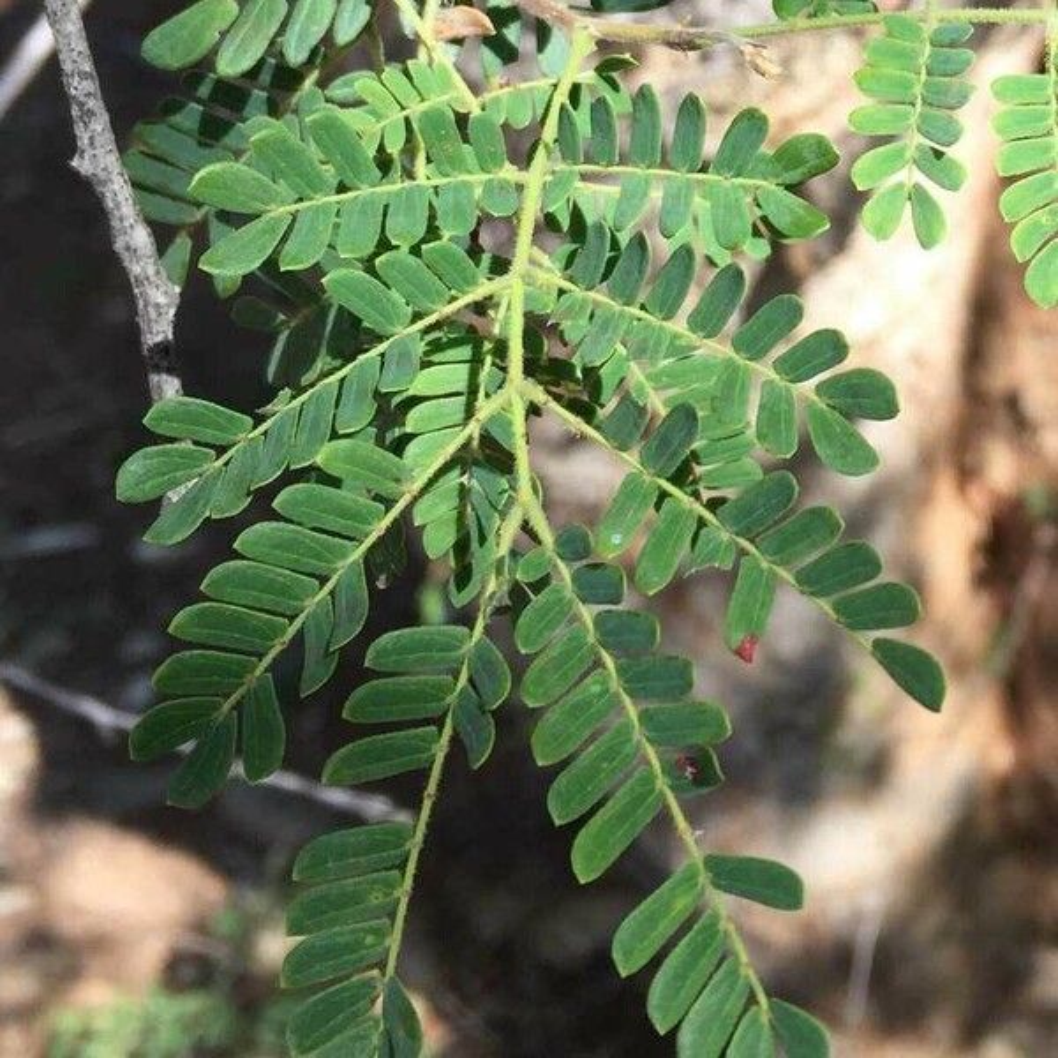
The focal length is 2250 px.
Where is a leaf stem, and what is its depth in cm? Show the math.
Pixel: (653, 760)
Edge pixels: (533, 499), (769, 1014)
Apparent size = sqrt((769 - 533)^2 + (1014 - 499)^2) = 566 px
Real size ≈ 5.7 cm
Depth = focal length * real size / apparent size = 2250 * 5.7 / 566 = 22.7 cm
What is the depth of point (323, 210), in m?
0.24
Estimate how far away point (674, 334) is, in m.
0.25
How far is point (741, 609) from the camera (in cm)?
23.5
